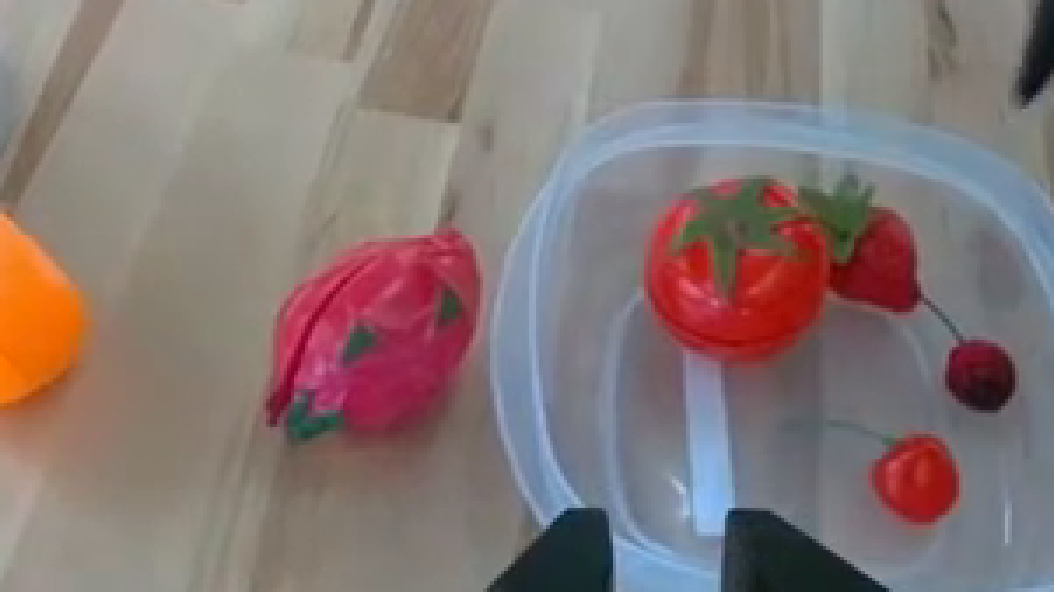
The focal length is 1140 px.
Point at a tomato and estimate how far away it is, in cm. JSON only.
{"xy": [740, 253], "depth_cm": 33.5}
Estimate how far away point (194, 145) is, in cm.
38.3
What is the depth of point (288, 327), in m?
0.309
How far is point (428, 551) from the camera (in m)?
0.316
